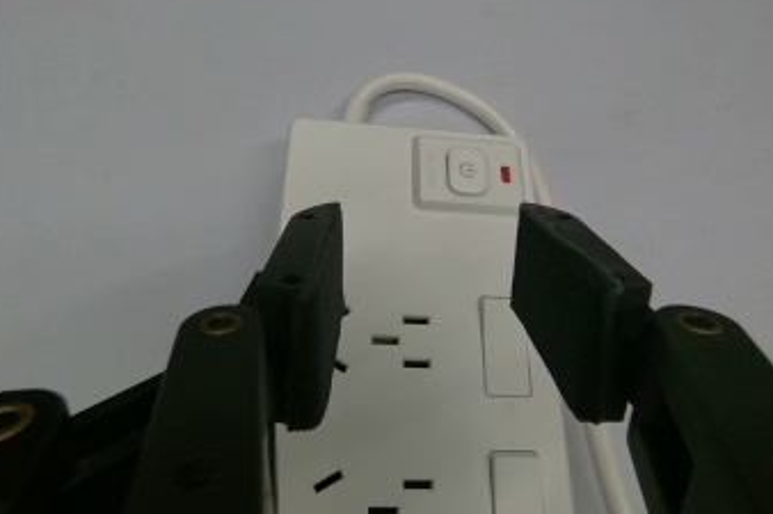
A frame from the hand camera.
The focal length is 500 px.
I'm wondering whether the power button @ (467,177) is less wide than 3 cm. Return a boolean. True
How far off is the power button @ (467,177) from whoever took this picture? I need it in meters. Around 0.167 m.
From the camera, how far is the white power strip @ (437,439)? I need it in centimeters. Around 13.4 cm.
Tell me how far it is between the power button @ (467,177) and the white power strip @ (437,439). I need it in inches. Around 3.3 in.
